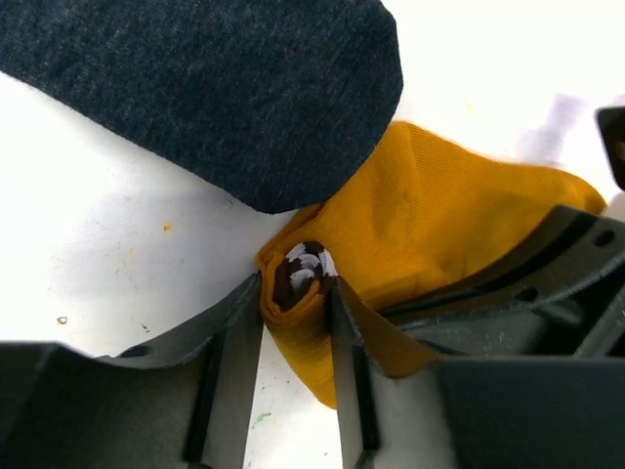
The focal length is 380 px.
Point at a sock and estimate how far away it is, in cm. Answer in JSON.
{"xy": [270, 98], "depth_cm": 11.9}
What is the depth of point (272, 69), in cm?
11.8
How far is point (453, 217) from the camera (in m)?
0.186
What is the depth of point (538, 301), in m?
0.138
